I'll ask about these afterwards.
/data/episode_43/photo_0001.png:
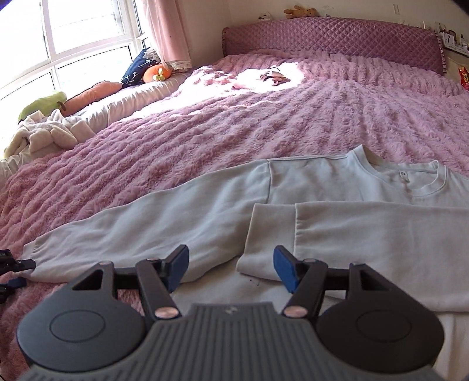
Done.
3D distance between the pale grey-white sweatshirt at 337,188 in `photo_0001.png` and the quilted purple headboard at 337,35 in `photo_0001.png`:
175.9 cm.
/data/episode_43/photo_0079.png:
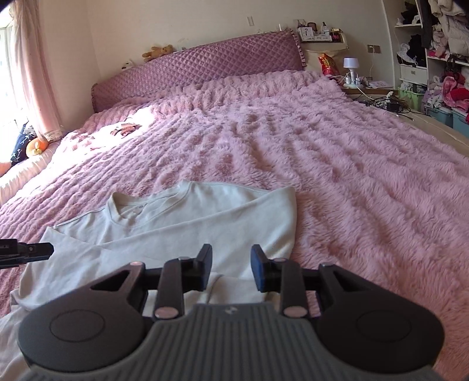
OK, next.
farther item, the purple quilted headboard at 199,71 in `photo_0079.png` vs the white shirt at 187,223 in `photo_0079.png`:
The purple quilted headboard.
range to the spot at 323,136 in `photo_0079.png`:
51.0 cm.
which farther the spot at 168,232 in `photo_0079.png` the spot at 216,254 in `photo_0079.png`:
The spot at 168,232 in `photo_0079.png`.
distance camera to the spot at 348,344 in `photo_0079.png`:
4.0 cm.
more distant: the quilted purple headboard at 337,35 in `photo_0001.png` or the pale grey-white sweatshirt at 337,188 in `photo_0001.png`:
The quilted purple headboard.
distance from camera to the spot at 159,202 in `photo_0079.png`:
39.2 cm.
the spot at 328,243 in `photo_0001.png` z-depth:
21.7 cm.
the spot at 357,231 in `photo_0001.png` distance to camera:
21.9 cm.
